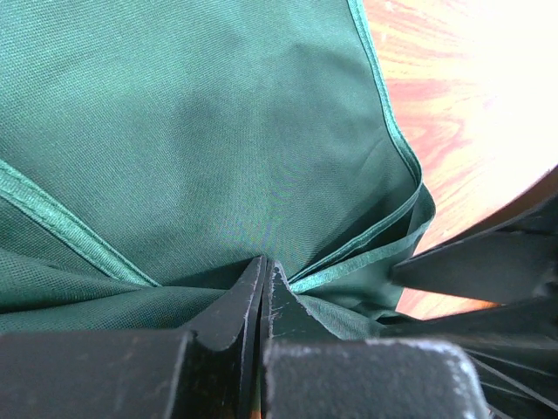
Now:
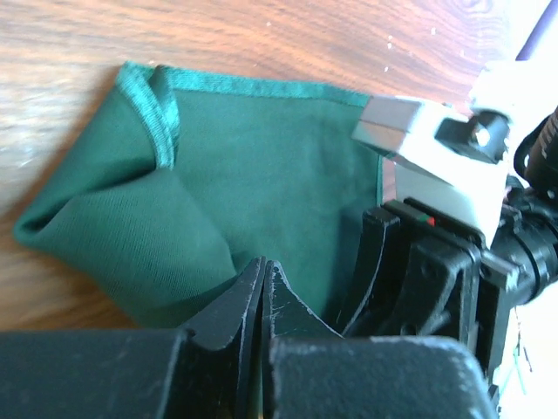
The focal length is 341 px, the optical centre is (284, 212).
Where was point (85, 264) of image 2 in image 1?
out of view
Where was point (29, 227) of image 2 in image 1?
out of view
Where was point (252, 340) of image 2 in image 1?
on the gripper
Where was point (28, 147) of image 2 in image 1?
out of view
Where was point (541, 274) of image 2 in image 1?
out of view
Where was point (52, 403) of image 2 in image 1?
on the gripper
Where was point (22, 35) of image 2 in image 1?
out of view
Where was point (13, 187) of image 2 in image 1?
out of view
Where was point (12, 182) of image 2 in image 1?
out of view
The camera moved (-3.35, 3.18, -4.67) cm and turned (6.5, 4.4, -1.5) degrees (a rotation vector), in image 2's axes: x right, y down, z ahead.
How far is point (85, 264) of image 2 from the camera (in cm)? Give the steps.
Same point in image 1: out of view, so can't triangulate
Estimated depth ≈ 10.0 cm
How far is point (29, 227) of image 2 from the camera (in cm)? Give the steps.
Same point in image 1: out of view, so can't triangulate
Estimated depth ≈ 9.7 cm
